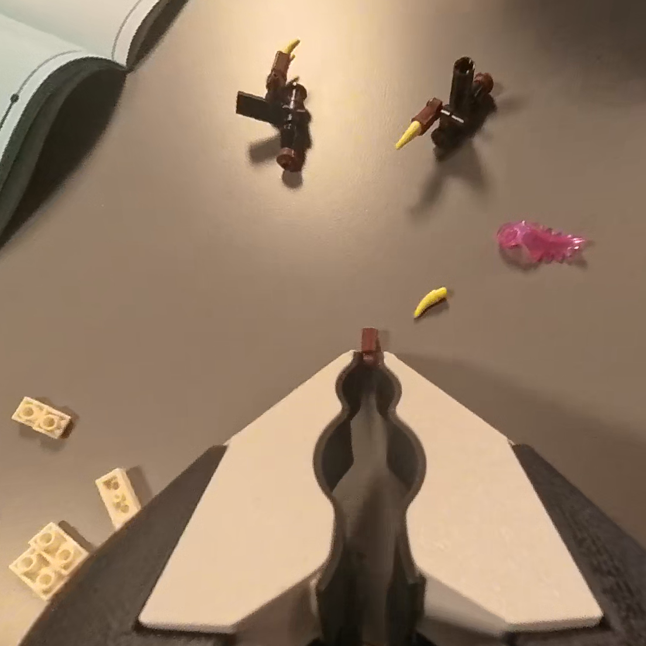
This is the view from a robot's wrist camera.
sensor-to-yellow horn located at 430,301 distance (centimetres) = 15.4
the yellow horn located at 430,301 to the plate located at 41,416 dist (centimetres) = 12.9
distance camera to the plate located at 41,416 (centimetres) = 15.8
estimated depth of point 586,193 (centimetres) = 16.6
Euclidean distance point 423,449 to point 327,341 (centimetres) = 7.2
sensor-to-point 260,570 distance (centimetres) = 6.7
